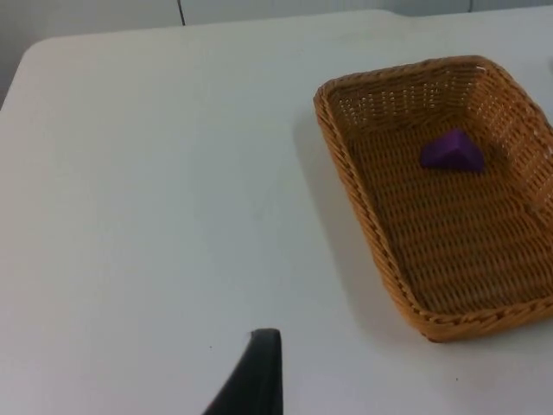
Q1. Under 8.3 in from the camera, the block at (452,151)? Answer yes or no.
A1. no

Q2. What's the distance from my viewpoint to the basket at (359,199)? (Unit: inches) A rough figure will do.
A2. approx. 18 in

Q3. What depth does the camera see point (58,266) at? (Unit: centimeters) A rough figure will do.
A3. approx. 50 cm

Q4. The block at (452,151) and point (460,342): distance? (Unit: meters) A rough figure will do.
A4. approx. 0.19 m

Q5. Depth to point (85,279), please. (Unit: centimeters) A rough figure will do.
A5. approx. 48 cm

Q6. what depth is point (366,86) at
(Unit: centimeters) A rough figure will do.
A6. approx. 55 cm

